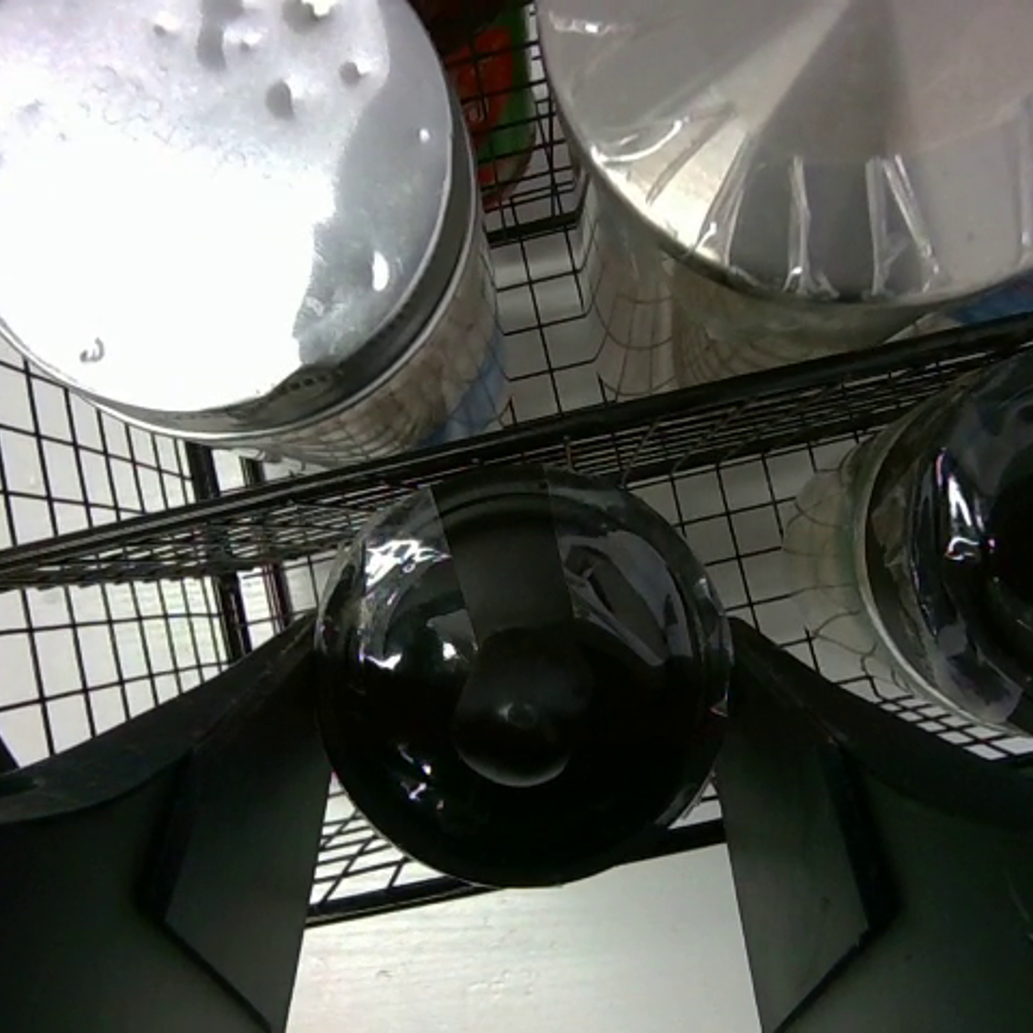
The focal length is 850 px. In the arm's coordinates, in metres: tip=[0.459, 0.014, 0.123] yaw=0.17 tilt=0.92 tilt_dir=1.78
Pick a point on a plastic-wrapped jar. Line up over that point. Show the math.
Plastic-wrapped jar: at (874, 130)
Where the gripper would land: (522, 631)
Gap right in the picture ≈ 0.039 m
Gap up in the picture ≈ 0.052 m
Picture right, in the arm's axes = (cos(yaw), sin(yaw)) = (cos(0.17), sin(0.17)) = (0.986, 0.169)
Picture up, in the arm's axes = (-sin(yaw), cos(yaw)) = (-0.169, 0.986)
Move = gap right * picture right + gap up * picture up = 0.039 * (0.986, 0.169) + 0.052 * (-0.169, 0.986) = (0.030, 0.058) m
Goal = tip + move = (0.459, 0.014) + (0.030, 0.058) = (0.489, 0.072) m
Length of the move = sqrt(0.030^2 + 0.058^2) = 0.065 m
Lined up to begin with (within 0.02 m)? 0.065 >= 0.02, so no
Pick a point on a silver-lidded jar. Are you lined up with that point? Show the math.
Silver-lidded jar: at (194, 194)
Where the gripper would land: (522, 631)
Gap right in the picture ≈ -0.029 m
Gap up in the picture ≈ 0.051 m
Picture right, in the arm's axes = (cos(yaw), sin(yaw)) = (cos(0.17), sin(0.17)) = (0.986, 0.169)
Picture up, in the arm's axes = (-sin(yaw), cos(yaw)) = (-0.169, 0.986)
Move = gap right * picture right + gap up * picture up = -0.029 * (0.986, 0.169) + 0.051 * (-0.169, 0.986) = (-0.037, 0.045) m
Goal = tip + move = (0.459, 0.014) + (-0.037, 0.045) = (0.422, 0.059) m
Length of the move = sqrt((-0.037)^2 + 0.045^2) = 0.058 m
Lined up (within 0.02 m)? 0.058 >= 0.02, so no
